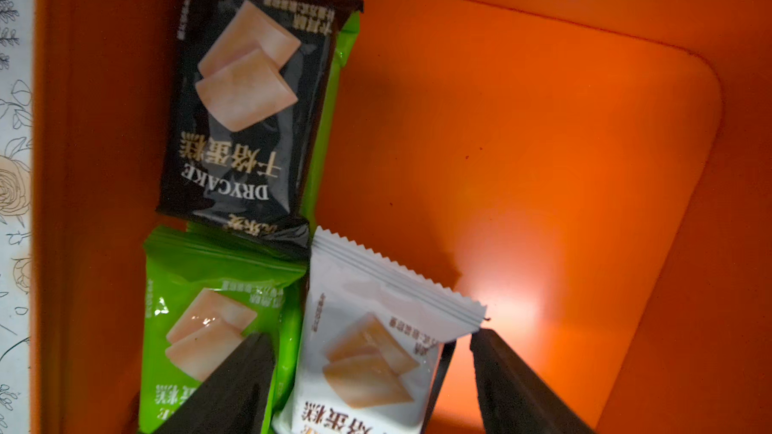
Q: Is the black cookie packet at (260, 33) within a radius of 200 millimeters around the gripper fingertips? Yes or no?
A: yes
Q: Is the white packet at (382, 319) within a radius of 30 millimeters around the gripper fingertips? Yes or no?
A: yes
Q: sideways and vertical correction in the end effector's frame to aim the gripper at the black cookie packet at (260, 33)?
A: 30 millimeters to the left; 85 millimeters up
